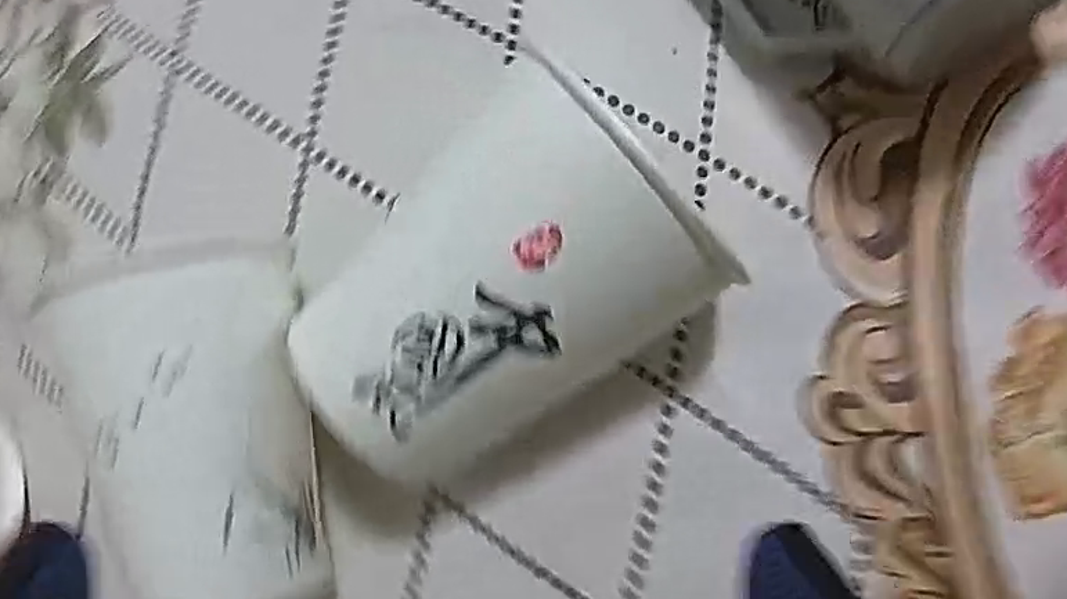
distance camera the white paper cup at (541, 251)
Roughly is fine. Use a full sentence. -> The white paper cup at (541, 251) is at a depth of 18 cm.
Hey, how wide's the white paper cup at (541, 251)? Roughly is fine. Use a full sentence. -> The width across the white paper cup at (541, 251) works out to 6 cm.
